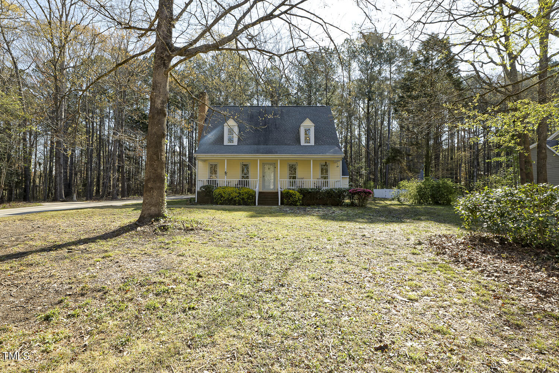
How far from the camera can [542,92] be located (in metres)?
8.04

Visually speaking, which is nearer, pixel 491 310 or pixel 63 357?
pixel 63 357

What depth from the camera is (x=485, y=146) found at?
94.9ft

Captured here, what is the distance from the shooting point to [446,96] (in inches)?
329

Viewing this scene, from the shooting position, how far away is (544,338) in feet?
7.85

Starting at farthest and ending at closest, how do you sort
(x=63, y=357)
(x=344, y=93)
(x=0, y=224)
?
1. (x=0, y=224)
2. (x=344, y=93)
3. (x=63, y=357)

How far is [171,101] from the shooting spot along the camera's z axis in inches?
1100

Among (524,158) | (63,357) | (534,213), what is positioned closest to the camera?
(63,357)

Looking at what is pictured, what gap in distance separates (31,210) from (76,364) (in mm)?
12433

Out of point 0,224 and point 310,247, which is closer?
point 310,247

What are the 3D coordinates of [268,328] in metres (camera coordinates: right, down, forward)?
(-0.11, 1.44, 2.52)

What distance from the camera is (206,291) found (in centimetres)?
329

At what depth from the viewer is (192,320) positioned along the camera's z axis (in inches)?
103

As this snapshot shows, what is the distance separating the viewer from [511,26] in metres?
5.15

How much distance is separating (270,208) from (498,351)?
11247 millimetres

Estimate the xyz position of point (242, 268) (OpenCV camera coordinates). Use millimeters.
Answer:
(-618, 1369, 4125)

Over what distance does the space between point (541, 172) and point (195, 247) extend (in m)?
14.2

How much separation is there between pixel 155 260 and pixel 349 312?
334 centimetres

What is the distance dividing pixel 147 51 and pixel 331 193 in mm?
11436

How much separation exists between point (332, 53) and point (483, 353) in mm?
5970

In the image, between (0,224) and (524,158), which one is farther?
(524,158)

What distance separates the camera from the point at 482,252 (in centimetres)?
501

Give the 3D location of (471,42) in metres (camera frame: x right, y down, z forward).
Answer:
(4.10, -3.07, 5.29)
